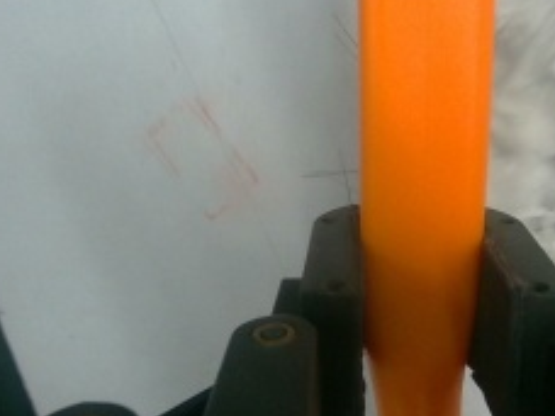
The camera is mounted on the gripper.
Query: Distance, the point at (62, 302) to the brush handle at (424, 113)? Measure in inches. Digits only.
Result: 7.0
Query: how far apart the point at (429, 81) and the point at (551, 249)
Measure in inches. Digits only.
Result: 4.5
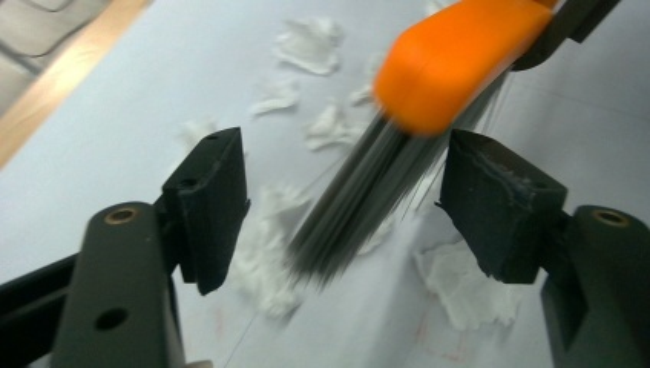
Query: Distance, the dark bristles at (361, 200) to the point at (563, 29)? Measure in inches. Digits only.
Result: 3.9
Query: how far apart the point at (195, 167) and the point at (54, 296)
Measure in inches. Digits only.
Result: 1.5
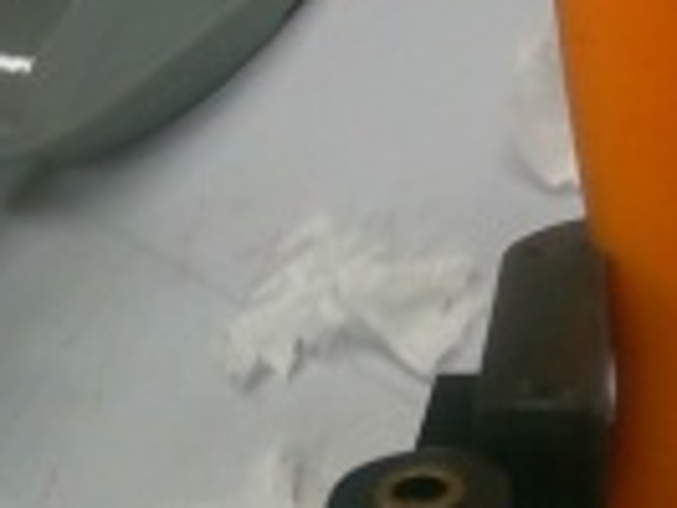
Query: Distance, the point at (253, 448) to the point at (643, 438)? Measure in inches. Digits only.
Result: 10.2
Query: how far apart the point at (669, 94) and the point at (310, 464)
Measure in inches. Digits only.
Result: 10.1
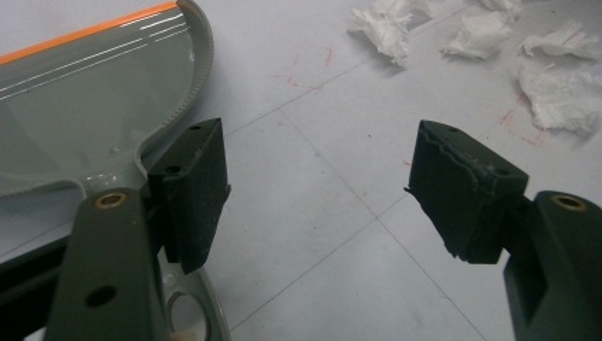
Query: Distance, the dustpan at (78, 107) to the point at (375, 239)? Measure in inches. Digits only.
Result: 7.8
Query: how far apart the point at (341, 68) and the point at (554, 171)
Measure in inches. Digits only.
Result: 5.8
